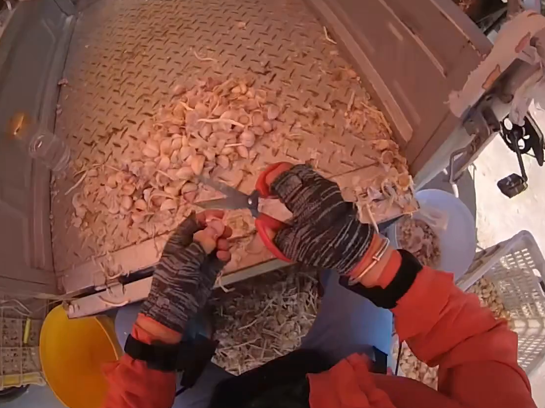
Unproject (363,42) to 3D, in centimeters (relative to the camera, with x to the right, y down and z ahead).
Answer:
(18.5, -33.4, 53.7)

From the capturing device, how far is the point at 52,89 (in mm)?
649

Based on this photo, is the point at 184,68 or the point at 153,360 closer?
the point at 153,360

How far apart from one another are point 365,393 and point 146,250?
41.8 centimetres

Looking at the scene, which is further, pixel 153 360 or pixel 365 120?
pixel 365 120

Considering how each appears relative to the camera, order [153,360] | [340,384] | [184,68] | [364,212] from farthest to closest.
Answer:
[184,68] → [364,212] → [153,360] → [340,384]

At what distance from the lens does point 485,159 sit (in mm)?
1058

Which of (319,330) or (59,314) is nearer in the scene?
(319,330)

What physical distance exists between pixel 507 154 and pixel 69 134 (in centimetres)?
170.8

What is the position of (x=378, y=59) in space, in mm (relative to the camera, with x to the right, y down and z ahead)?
(198, -276, 499)

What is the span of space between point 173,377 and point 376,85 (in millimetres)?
577

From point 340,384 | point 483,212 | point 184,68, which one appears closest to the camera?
point 340,384

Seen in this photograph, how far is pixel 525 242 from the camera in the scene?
0.628 metres

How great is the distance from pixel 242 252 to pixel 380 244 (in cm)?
24.8

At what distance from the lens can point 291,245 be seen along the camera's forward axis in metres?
0.310

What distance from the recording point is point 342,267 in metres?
0.303

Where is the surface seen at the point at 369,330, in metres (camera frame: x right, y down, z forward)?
(0.165, 0.213, 0.462)

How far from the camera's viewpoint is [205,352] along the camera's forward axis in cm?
35.0

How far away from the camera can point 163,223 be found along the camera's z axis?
1.656 ft

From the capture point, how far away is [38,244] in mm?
497

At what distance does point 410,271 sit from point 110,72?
802mm

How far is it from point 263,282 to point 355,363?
1.902 ft

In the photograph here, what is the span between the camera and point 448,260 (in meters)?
0.825
